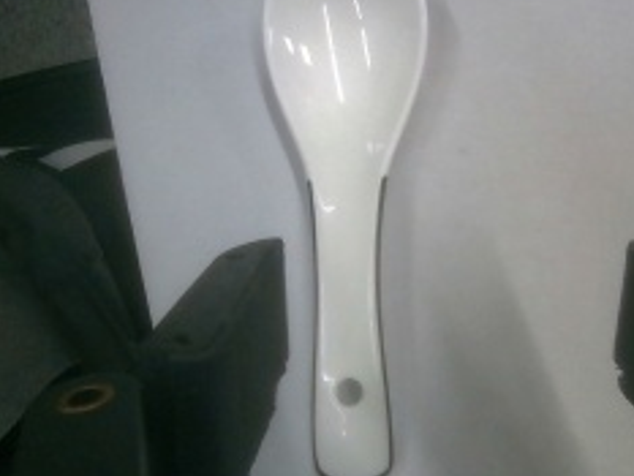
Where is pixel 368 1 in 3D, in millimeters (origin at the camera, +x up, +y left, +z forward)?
(60, -13, 150)

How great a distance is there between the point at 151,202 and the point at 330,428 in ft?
0.25

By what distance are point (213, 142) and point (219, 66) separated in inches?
0.94

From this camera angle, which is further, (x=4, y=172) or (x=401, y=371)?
(x=4, y=172)

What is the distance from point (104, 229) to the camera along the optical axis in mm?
233

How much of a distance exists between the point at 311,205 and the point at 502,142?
5.3cm

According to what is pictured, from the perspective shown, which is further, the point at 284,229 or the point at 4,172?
the point at 4,172

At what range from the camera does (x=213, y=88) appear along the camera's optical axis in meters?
0.17

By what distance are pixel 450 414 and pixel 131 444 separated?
90mm

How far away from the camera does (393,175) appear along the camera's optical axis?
0.15 m

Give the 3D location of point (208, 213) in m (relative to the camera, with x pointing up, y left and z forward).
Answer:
(0.006, 0.028, 0.160)

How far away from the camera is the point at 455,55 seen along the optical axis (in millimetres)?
160

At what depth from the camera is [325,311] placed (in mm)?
134

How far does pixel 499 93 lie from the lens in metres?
0.15

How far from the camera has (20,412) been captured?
0.17 meters

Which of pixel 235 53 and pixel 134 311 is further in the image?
pixel 134 311

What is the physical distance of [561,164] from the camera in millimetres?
146

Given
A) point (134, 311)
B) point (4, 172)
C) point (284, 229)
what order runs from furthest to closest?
point (4, 172)
point (134, 311)
point (284, 229)

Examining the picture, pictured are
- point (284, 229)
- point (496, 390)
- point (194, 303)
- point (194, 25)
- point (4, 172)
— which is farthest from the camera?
point (4, 172)

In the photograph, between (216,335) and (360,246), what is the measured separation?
0.07 metres

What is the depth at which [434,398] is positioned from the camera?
0.14 metres

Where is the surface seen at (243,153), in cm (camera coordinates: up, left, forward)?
(2.3, 1.9, 16.3)

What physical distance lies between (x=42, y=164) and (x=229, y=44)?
0.15 metres
